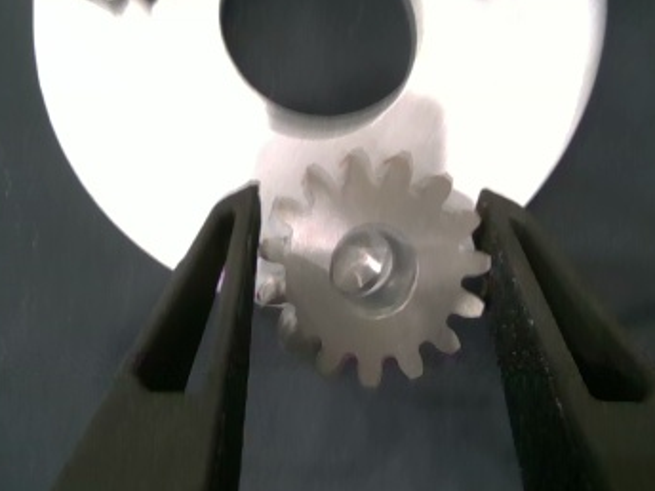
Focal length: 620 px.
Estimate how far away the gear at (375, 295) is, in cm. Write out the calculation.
Physical size ~ 3.8 cm
Edge pixels: (375, 177), (375, 385)
Apparent size = 385 - 177 = 208 px
Depth = focal length * physical size / apparent size = 620 * 3.8 / 208 = 11.3 cm
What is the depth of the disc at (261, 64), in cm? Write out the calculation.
Physical size ~ 14.0 cm
Edge pixels: (46, 104), (604, 1)
Apparent size = sqrt((604 - 46)**2 + (104 - 1)**2) = 567 px
Depth = focal length * physical size / apparent size = 620 * 14.0 / 567 = 15.3 cm
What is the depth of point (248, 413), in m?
0.170
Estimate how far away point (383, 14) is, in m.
0.156
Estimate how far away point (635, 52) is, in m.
0.163
